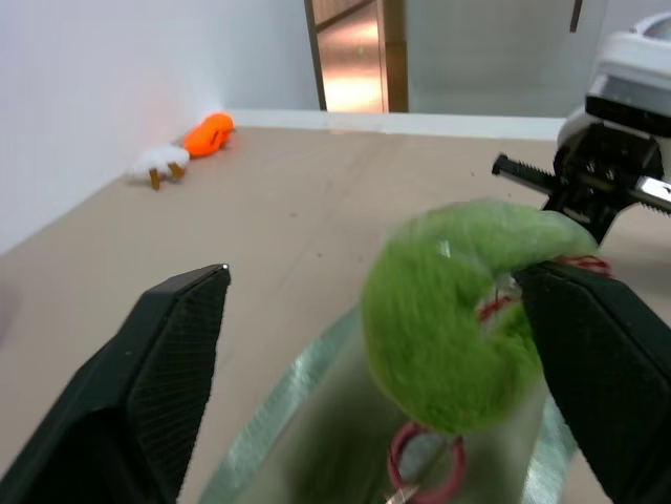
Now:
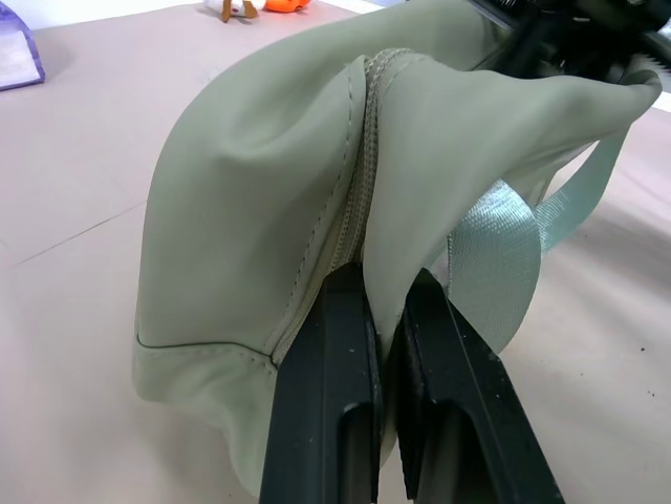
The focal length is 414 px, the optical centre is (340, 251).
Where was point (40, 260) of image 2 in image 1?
out of view
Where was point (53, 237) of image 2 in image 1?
out of view
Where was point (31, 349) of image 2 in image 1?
out of view
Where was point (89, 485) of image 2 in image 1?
out of view
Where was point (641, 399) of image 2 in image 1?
out of view
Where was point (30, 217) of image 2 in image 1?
out of view
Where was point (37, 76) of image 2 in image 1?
out of view
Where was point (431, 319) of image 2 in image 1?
on the gripper
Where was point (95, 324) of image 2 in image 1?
out of view
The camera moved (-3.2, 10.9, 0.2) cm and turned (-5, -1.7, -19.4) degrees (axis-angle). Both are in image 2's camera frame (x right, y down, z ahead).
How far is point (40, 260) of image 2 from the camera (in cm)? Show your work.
Same point in image 1: out of view, so can't triangulate
Depth ≈ 23.5 cm
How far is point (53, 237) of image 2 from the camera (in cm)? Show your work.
Same point in image 1: out of view, so can't triangulate
Depth ≈ 24.9 cm
